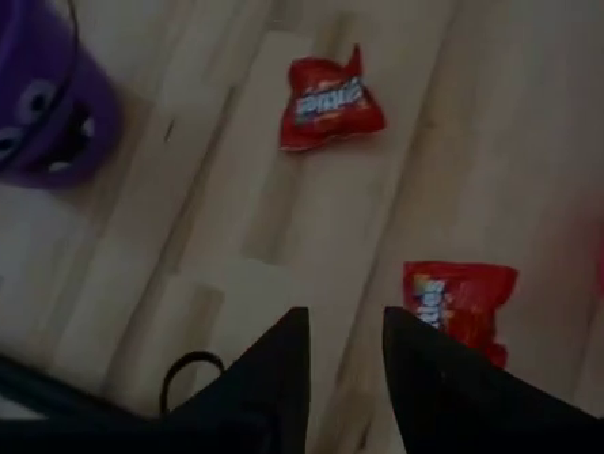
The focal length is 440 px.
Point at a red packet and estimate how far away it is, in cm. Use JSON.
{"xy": [456, 302], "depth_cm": 26.8}
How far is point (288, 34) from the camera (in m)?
0.345
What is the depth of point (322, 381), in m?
0.296
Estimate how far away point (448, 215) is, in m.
0.301
